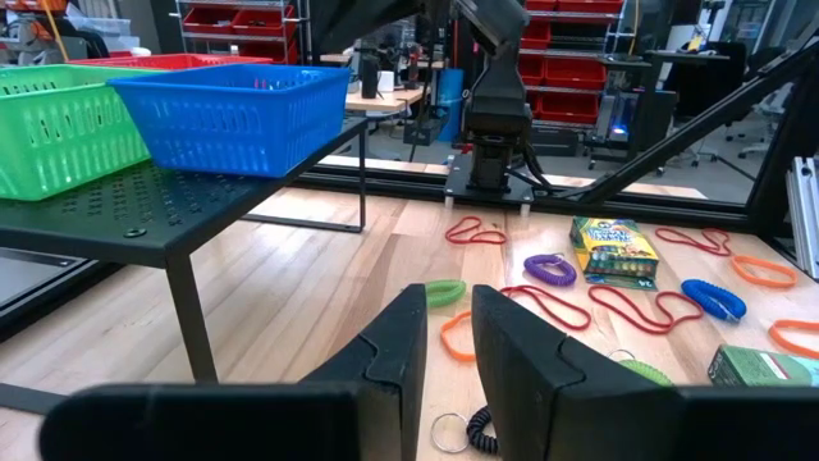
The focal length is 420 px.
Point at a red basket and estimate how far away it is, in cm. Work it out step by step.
Pixel: (570, 72)
Edges: (544, 74), (605, 74)
Apparent span = 605 − 544 = 61 px
True span ≈ 53.8 cm
Depth = focal length × true span ÷ apparent span = 420 × 53.8 ÷ 61 = 370.4 cm
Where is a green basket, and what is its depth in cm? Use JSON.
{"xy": [69, 135], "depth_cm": 23.8}
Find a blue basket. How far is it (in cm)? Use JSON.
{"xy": [237, 119], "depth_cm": 24.1}
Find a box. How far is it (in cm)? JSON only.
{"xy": [618, 260], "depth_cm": 43.0}
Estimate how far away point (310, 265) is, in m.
0.438
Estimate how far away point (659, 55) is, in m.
3.280
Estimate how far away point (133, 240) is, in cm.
18.8
